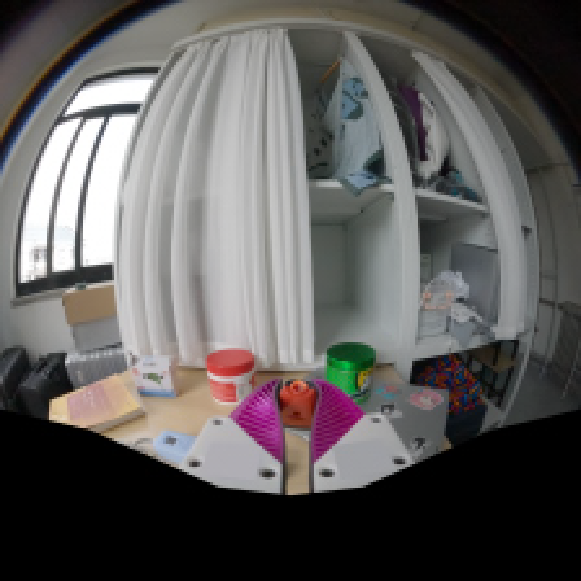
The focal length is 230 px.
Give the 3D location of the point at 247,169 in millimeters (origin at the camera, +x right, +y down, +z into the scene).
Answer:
(-90, -251, 422)

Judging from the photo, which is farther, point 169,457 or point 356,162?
point 356,162

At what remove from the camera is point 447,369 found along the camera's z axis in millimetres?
665

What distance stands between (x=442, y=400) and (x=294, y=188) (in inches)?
19.96

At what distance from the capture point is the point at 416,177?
561 mm

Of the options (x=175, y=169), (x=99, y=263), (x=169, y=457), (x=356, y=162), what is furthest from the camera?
(x=99, y=263)

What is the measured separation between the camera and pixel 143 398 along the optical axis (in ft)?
1.21

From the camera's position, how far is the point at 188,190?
0.44 meters

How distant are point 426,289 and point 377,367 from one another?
23.7 cm

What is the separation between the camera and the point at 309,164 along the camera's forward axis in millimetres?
738

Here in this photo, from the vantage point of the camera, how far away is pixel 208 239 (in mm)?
481

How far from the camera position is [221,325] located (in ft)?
1.62

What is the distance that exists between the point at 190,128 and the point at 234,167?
0.603 ft

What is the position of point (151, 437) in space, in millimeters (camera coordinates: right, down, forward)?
(-231, 245, 257)

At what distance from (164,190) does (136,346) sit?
0.37 metres

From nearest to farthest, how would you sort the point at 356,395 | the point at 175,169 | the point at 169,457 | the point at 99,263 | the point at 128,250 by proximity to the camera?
the point at 169,457
the point at 356,395
the point at 128,250
the point at 175,169
the point at 99,263

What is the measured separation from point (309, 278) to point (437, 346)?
39.7 cm

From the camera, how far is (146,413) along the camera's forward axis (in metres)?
0.32

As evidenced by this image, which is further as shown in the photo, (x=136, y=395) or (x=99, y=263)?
(x=99, y=263)

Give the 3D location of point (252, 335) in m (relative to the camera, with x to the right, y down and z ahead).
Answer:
(-0.076, 0.092, 0.444)

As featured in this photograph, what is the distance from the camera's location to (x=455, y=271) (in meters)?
0.63

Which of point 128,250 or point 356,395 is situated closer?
point 356,395

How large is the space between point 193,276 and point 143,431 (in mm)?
346
